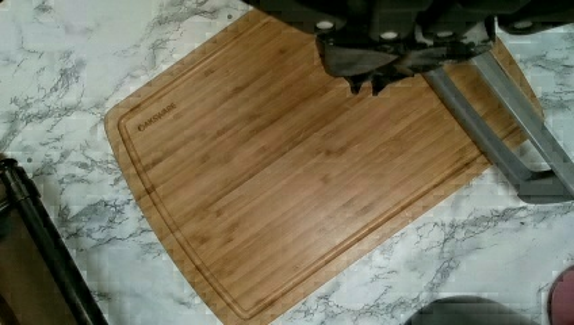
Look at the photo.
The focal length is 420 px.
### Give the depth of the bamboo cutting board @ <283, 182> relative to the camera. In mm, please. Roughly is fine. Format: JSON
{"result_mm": 451}

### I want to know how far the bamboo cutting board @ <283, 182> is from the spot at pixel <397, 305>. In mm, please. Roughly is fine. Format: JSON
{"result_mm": 177}

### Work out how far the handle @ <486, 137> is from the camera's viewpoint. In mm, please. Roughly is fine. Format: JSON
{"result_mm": 421}

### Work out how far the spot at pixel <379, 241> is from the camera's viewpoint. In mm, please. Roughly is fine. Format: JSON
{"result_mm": 434}

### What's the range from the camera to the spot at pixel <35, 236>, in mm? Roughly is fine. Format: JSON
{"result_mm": 401}

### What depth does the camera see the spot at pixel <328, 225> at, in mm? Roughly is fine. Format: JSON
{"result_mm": 441}

